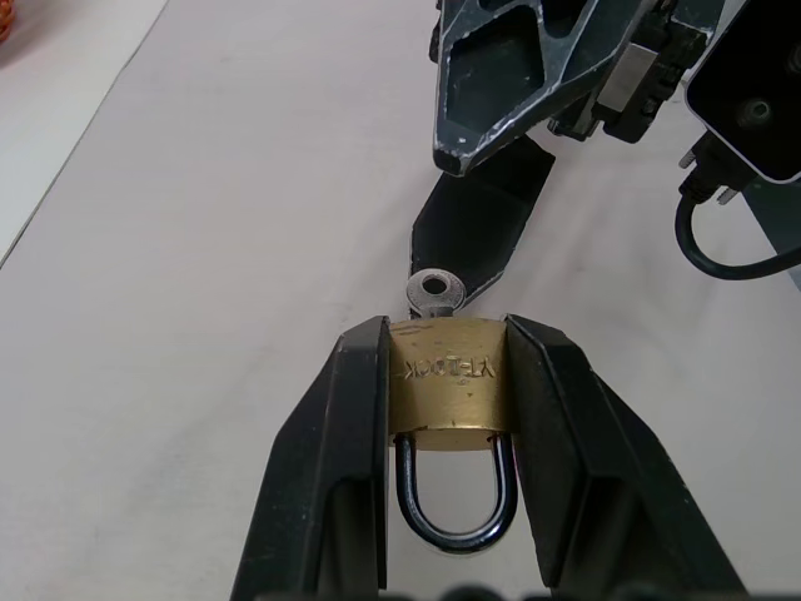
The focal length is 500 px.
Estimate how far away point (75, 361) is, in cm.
22.4
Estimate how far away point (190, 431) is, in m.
0.201
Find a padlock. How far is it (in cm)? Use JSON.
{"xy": [448, 374], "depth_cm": 8.7}
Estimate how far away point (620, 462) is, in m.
0.061
